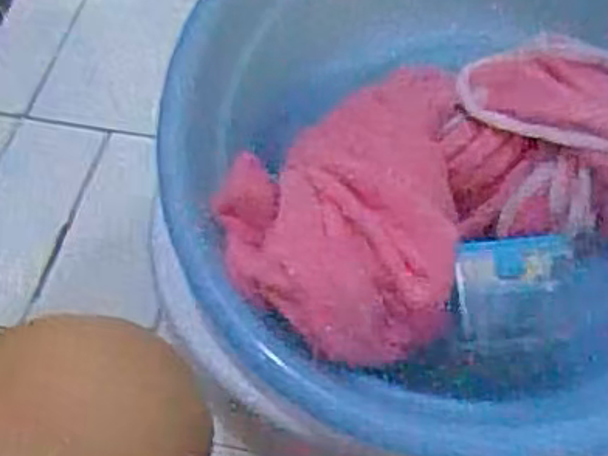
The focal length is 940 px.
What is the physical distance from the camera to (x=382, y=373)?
532 mm

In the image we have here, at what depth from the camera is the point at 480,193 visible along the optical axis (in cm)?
57.5

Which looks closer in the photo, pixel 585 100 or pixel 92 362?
pixel 92 362

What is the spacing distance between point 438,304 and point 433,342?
0.022m

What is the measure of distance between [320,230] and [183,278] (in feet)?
0.285

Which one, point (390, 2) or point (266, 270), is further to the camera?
point (390, 2)

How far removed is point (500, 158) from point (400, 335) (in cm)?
12.6

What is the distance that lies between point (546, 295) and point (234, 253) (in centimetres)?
17.2

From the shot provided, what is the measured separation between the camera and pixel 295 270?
52.6 cm

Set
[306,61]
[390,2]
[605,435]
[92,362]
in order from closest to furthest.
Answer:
[92,362]
[605,435]
[390,2]
[306,61]

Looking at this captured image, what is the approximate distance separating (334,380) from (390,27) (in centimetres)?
26.8

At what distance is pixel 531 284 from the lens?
0.512 meters

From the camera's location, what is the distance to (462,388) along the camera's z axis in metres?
0.525

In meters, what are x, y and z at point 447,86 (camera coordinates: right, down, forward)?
(0.089, -0.088, 0.585)

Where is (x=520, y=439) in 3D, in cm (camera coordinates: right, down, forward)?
(11.7, 11.4, 51.5)

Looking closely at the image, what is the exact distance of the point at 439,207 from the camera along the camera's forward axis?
0.521 m

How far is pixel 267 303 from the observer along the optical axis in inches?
20.91

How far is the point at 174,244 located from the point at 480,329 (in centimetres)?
18.0

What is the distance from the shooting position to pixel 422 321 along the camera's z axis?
51.7 cm

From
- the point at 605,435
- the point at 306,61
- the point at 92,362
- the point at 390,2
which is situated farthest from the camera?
the point at 306,61

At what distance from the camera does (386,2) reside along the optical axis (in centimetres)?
65.0

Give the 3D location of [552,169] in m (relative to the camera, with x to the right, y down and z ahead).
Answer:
(0.146, -0.034, 0.558)

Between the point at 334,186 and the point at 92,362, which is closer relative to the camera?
the point at 92,362
